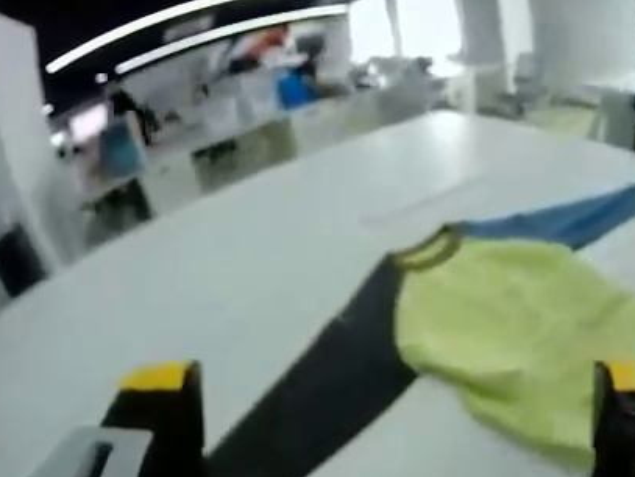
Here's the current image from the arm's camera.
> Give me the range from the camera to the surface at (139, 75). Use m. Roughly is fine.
approx. 5.08 metres
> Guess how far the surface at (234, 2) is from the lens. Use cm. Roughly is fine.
approx. 467 centimetres
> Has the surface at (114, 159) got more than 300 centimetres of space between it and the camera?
no
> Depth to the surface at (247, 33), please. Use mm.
approx. 5215 millimetres
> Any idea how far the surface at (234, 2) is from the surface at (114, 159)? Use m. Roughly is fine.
approx. 4.47 metres
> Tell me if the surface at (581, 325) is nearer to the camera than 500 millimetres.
yes
